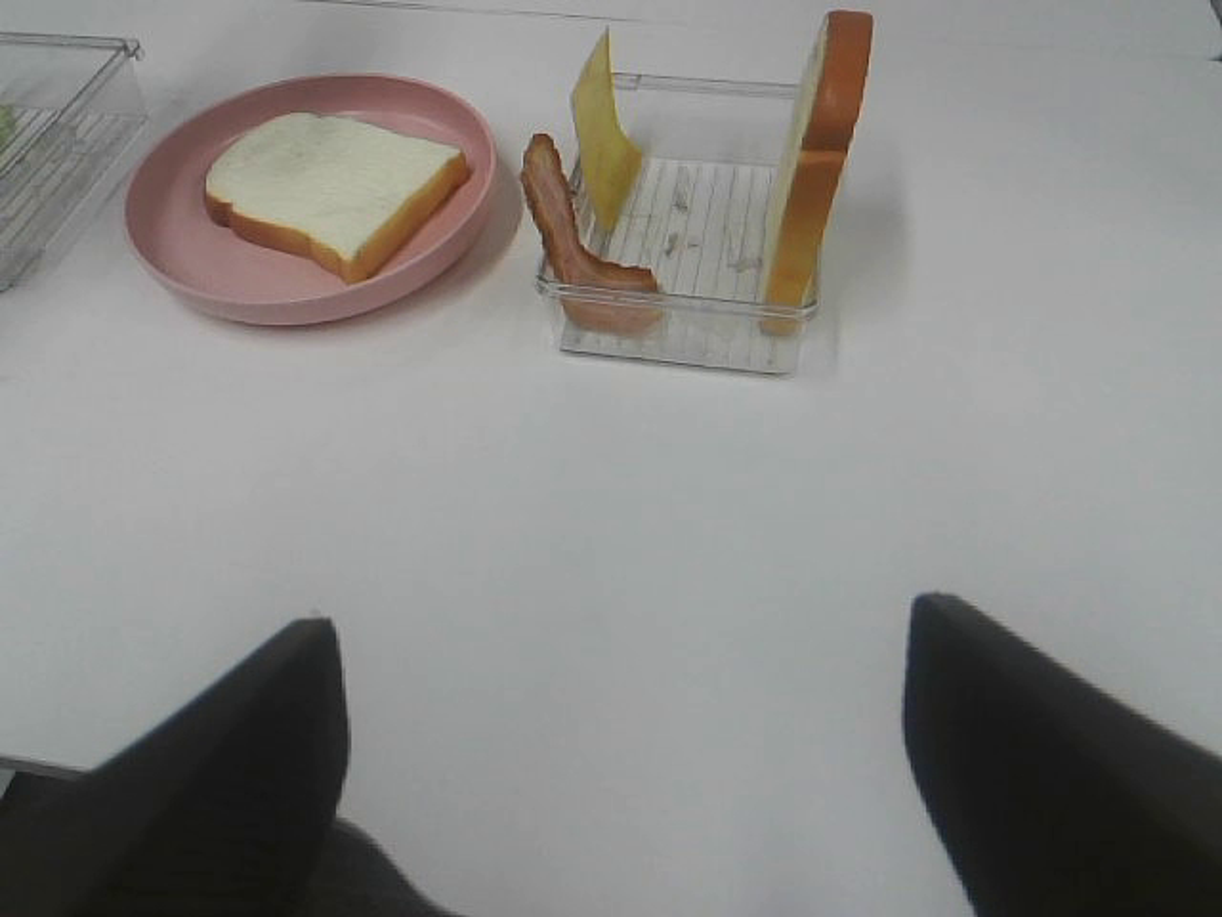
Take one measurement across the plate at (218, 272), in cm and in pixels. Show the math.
True size ≈ 19.7 cm
Edge pixels: (126, 226), (493, 174)
Apparent size = √((493 − 126)² + (226 − 174)²) = 371 px
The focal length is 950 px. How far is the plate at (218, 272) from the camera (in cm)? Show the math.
Depth = focal length × true size ÷ apparent size = 950 × 19.7 ÷ 371 = 50.4 cm
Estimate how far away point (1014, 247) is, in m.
0.524
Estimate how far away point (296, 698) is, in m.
0.102
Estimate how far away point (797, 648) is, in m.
0.376
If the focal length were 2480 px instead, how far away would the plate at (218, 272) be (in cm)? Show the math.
Depth = focal length × true size ÷ apparent size = 2480 × 19.7 ÷ 371 = 131.7 cm
